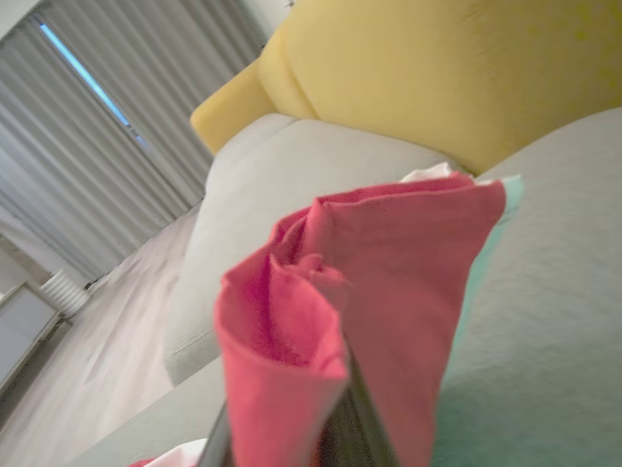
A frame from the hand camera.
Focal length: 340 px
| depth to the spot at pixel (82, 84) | 301cm |
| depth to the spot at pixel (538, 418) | 14cm |
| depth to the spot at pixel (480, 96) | 44cm |
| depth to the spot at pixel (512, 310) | 20cm |
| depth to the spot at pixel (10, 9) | 271cm |
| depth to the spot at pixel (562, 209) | 24cm |
